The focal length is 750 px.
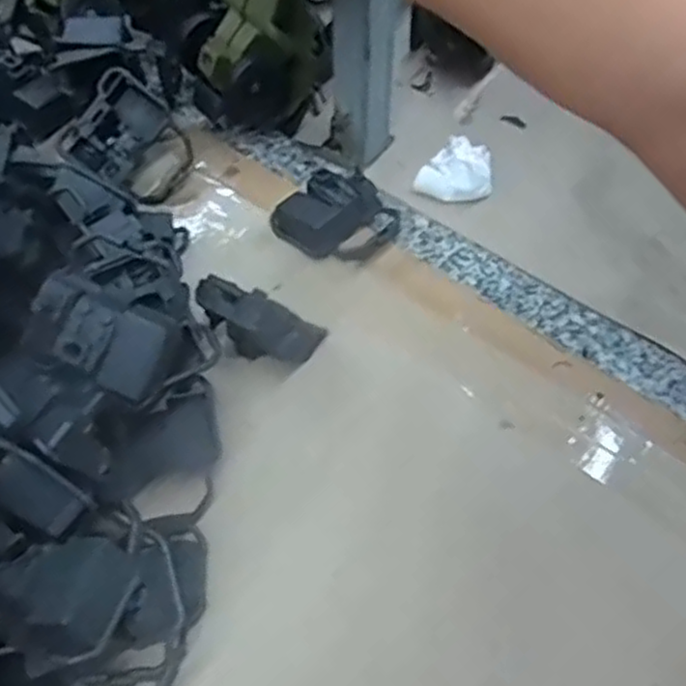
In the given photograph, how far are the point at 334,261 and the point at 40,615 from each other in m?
0.278

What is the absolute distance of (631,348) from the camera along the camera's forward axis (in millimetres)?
470

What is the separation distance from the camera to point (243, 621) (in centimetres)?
37.7

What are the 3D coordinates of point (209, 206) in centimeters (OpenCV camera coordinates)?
(-9.1, -9.3, 52.4)

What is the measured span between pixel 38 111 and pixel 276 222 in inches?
7.29

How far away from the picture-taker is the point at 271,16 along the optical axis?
0.504 meters

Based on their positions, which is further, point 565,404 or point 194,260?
point 194,260

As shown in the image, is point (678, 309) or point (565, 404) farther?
point (678, 309)

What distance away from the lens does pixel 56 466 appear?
0.324m

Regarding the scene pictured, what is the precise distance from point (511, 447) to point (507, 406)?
27mm

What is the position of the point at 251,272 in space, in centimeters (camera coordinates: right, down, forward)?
(-5.8, -4.4, 48.7)

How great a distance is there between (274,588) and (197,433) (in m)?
0.092

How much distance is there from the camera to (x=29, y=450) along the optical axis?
1.037 ft

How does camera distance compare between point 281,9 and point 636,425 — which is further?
point 281,9

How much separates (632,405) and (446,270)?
0.148 metres

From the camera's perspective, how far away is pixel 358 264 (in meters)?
0.492

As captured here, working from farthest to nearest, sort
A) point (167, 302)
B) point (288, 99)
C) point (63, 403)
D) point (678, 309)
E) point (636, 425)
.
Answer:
point (288, 99) → point (678, 309) → point (636, 425) → point (167, 302) → point (63, 403)

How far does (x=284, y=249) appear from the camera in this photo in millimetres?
498

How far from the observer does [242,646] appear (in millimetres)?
372

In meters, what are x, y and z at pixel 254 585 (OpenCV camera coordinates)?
(-0.045, 0.125, 0.386)

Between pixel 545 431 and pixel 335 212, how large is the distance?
18.9cm

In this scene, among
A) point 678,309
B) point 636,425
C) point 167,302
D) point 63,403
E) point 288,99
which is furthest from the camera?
point 288,99

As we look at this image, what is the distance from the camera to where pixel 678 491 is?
0.410m
